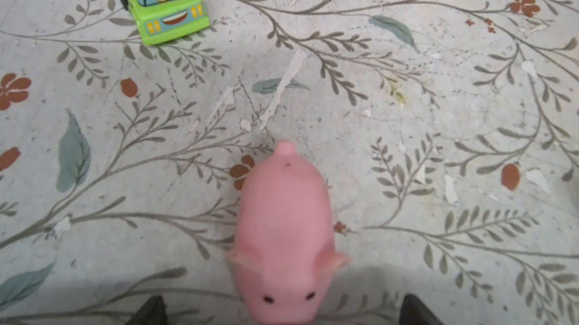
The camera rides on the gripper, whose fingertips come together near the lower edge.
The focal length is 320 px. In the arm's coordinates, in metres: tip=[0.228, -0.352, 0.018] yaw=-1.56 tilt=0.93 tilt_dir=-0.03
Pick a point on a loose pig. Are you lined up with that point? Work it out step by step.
Loose pig: pixel (282, 237)
Spot straight below the gripper: (279, 316)
Gap right in the image ~ -0.001 m
Gap up in the image ~ 0.018 m
Image right, in the arm's axes = (cos(yaw), sin(yaw)) = (cos(-1.56), sin(-1.56)) = (0.011, -1.000)
Image up, in the arm's axes = (-sin(yaw), cos(yaw)) = (1.000, 0.011)
Move = gap right * image right + gap up * image up = -0.001 * (0.011, -1.000) + 0.018 * (1.000, 0.011) = (0.018, 0.001) m
New position = tip + move = (0.228, -0.352) + (0.018, 0.001) = (0.246, -0.351) m
Distance to move = sqrt(0.018**2 + 0.001**2) = 0.018 m
Lined up (within 0.02 m)? 0.018 < 0.02, so yes
